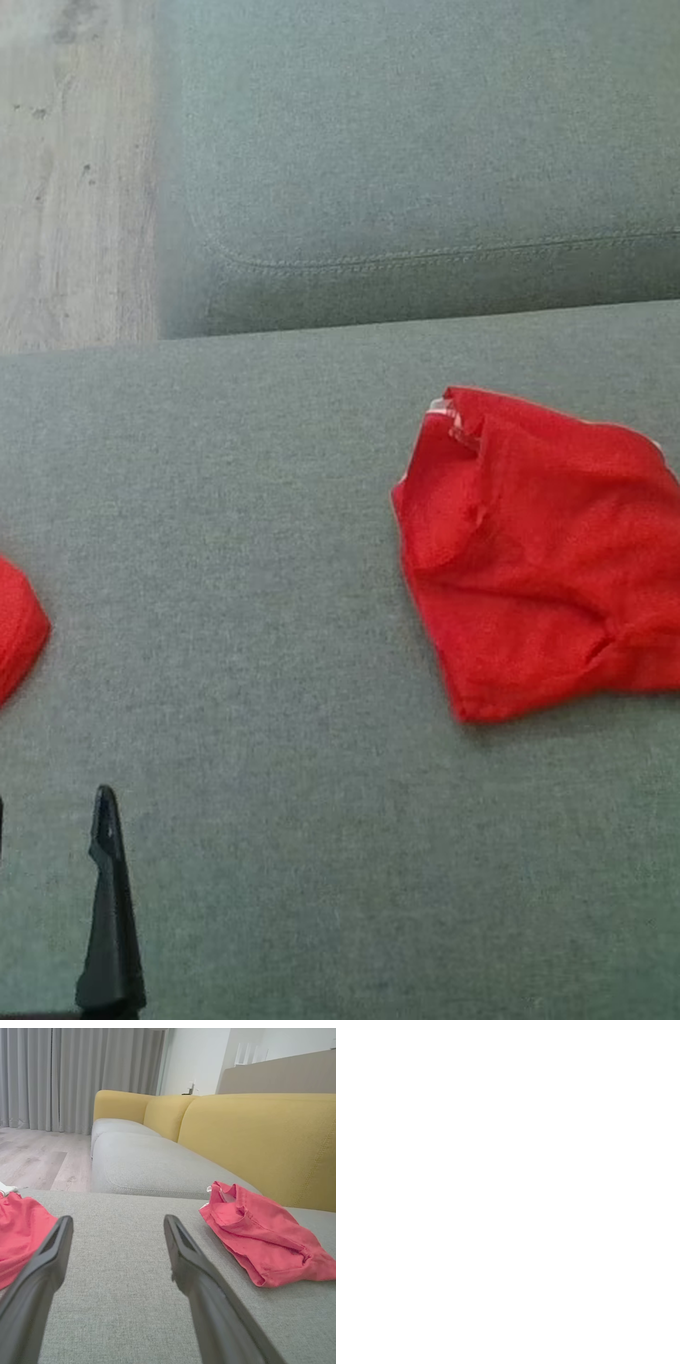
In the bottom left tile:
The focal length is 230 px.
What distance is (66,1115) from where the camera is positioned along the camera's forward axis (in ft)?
11.094

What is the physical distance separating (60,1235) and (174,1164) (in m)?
0.807

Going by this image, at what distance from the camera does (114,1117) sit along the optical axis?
280.0 centimetres

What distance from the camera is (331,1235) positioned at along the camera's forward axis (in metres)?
0.492

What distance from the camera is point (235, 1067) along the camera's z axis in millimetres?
1752

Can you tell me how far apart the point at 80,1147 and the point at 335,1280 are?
8.652 feet

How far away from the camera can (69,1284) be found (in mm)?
221

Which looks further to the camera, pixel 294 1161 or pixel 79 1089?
pixel 79 1089

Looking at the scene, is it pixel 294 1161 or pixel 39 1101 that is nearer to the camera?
pixel 294 1161

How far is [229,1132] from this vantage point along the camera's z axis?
1.174 metres

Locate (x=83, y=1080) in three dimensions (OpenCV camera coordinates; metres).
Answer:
(-1.250, -1.750, 3.292)

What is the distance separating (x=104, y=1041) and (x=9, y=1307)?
397.9 cm

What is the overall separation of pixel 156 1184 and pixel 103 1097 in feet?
8.008

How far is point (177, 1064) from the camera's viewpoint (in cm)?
284.9

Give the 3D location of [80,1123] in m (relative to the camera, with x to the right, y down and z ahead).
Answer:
(-1.392, -1.173, 3.486)

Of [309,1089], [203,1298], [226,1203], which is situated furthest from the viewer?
[309,1089]

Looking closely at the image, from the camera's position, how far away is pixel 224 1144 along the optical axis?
120.3 cm

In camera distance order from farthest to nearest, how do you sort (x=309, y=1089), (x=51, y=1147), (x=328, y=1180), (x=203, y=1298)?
(x=51, y=1147) → (x=309, y=1089) → (x=328, y=1180) → (x=203, y=1298)

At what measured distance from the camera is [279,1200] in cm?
85.5

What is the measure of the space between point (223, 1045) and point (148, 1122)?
101.4 centimetres

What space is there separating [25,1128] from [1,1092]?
58.1 centimetres

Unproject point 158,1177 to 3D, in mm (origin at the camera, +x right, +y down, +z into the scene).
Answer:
(-34, -61, 745)

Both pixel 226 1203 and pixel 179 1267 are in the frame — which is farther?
pixel 226 1203
